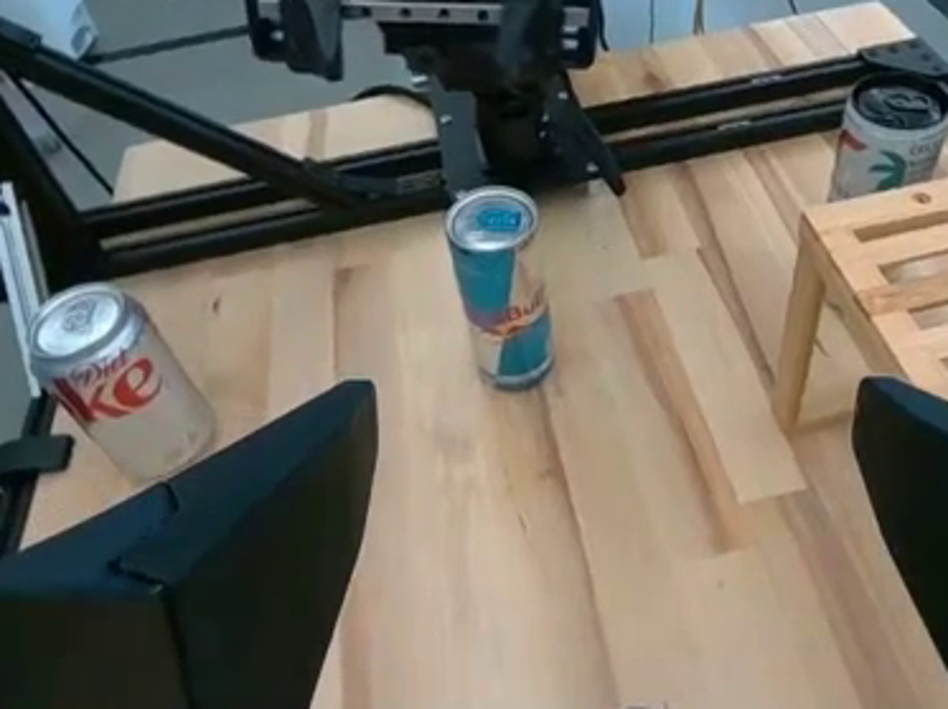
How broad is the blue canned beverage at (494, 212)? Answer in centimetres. 4.7 centimeters
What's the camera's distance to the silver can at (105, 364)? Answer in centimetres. 45.1 centimeters
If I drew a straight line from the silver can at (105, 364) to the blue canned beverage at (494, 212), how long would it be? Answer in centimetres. 23.0 centimeters
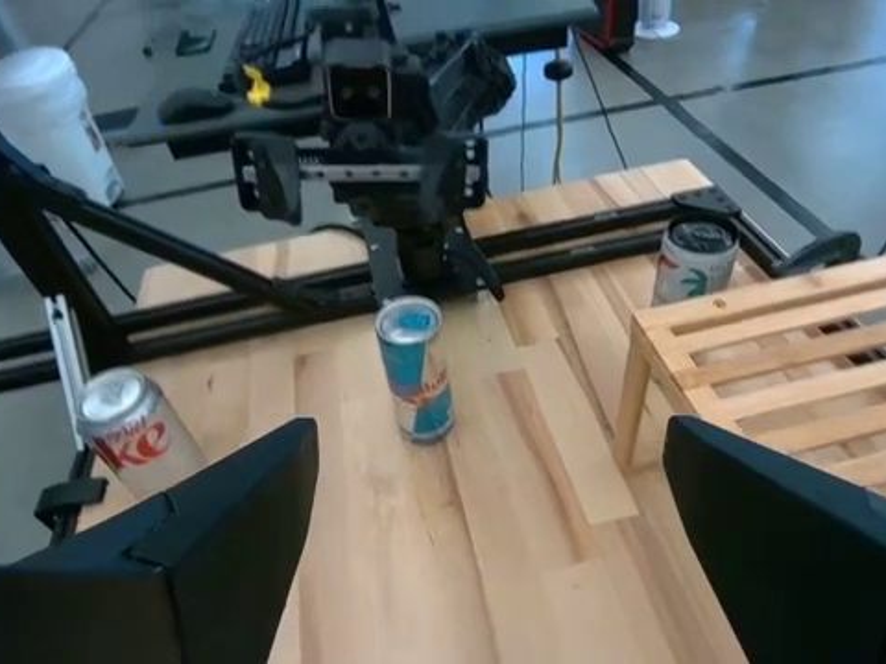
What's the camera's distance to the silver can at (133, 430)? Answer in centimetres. 45.7 centimeters
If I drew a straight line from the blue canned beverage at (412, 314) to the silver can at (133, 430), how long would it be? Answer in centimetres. 23.1 centimeters
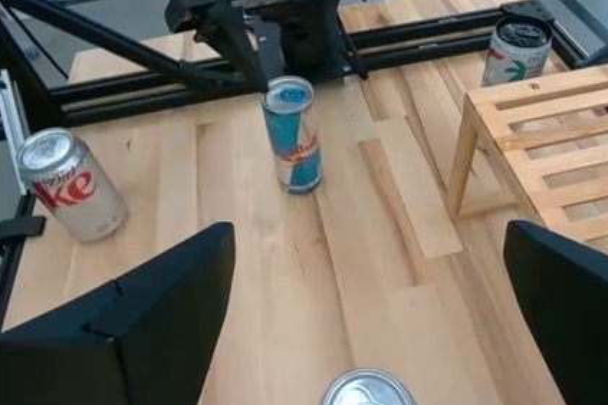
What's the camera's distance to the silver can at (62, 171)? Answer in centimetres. 44.0 centimeters
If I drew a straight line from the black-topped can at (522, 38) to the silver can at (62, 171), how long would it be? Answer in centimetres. 46.3 centimeters
